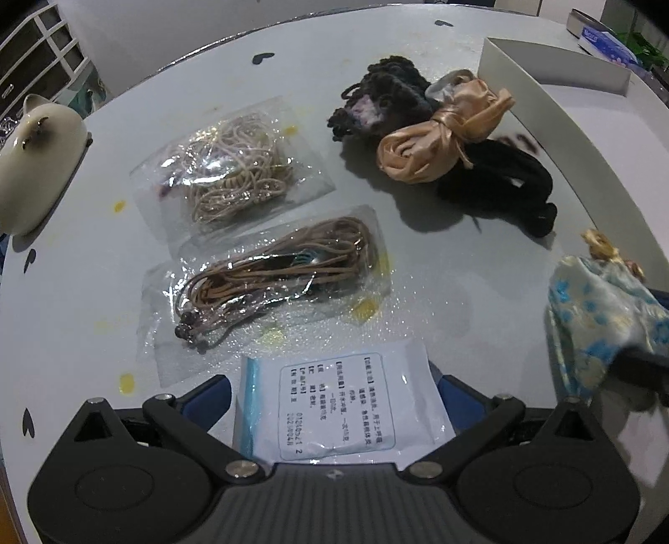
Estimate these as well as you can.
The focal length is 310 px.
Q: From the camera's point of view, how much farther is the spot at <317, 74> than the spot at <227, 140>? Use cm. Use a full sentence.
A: The depth of the spot at <317, 74> minus the depth of the spot at <227, 140> comes out to 6.6 cm.
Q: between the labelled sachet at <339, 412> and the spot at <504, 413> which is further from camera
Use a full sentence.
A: Seen from the camera, of the labelled sachet at <339, 412> and the spot at <504, 413> the further one is the labelled sachet at <339, 412>.
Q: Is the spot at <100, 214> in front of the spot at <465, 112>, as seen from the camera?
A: Nope
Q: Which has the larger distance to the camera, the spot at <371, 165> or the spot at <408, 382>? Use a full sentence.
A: Given the spot at <371, 165> and the spot at <408, 382>, the farther one from the lens is the spot at <371, 165>.
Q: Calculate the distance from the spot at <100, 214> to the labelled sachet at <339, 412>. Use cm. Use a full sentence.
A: In the real scene, the spot at <100, 214> and the labelled sachet at <339, 412> are separated by 27.2 cm, point to point.
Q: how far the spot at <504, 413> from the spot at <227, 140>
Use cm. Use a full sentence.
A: In the real scene, the spot at <504, 413> and the spot at <227, 140> are separated by 21.5 cm, point to point.
